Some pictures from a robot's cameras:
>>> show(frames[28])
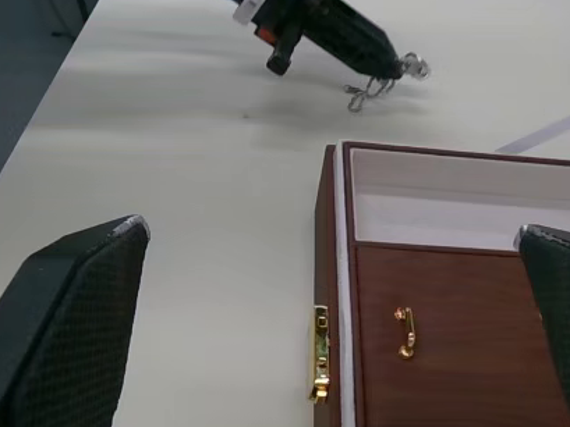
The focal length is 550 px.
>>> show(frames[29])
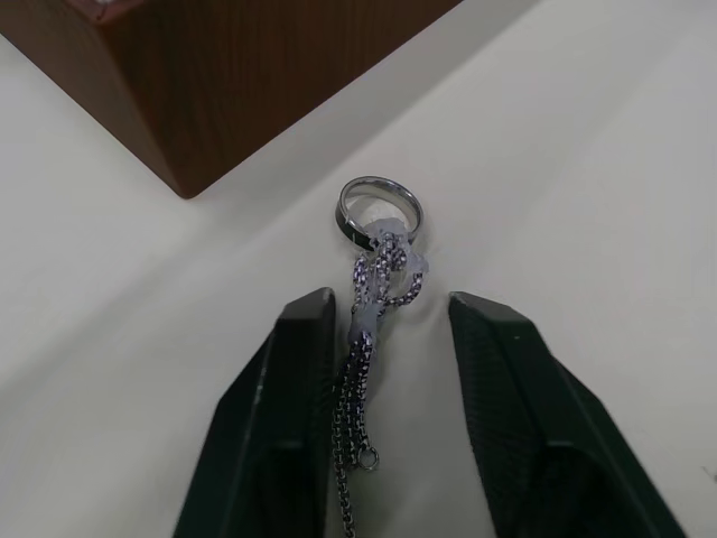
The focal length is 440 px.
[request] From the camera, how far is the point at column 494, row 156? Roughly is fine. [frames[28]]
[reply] About 0.27 meters.
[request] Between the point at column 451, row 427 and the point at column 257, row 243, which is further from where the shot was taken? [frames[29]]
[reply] The point at column 257, row 243.
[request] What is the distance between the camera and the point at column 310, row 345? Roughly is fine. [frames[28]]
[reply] About 0.21 meters.
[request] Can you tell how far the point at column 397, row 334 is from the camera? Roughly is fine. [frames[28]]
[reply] About 0.20 meters.
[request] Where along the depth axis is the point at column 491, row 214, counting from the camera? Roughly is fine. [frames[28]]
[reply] About 0.29 meters.
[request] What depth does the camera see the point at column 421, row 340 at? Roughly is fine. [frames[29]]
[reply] About 0.10 meters.
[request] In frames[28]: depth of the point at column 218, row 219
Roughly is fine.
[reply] About 0.30 meters.
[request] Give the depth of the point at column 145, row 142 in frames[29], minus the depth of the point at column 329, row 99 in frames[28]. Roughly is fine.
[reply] -0.27 meters.
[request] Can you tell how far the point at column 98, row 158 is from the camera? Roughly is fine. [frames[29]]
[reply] About 0.12 meters.
